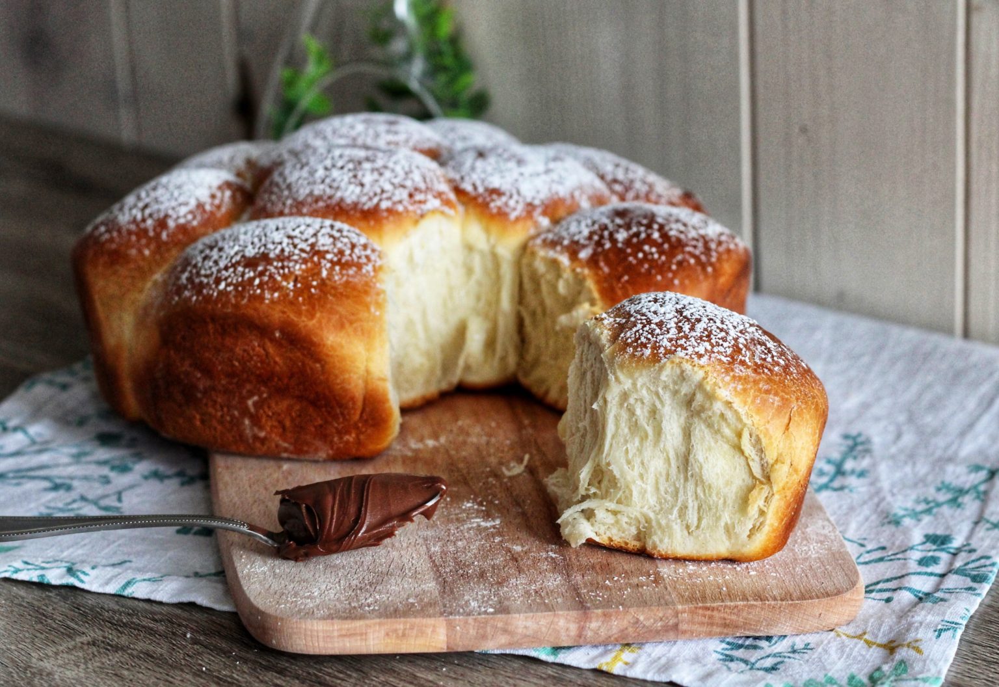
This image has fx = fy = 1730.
[INFO] the individual bun at <687, 432> width (millimeters): 95
[INFO] the pull-apart brioche bread at <419, 274> tip-to-tip length (millimeters): 250
[INFO] the wooden cutting board depth estimate (millimeters): 584
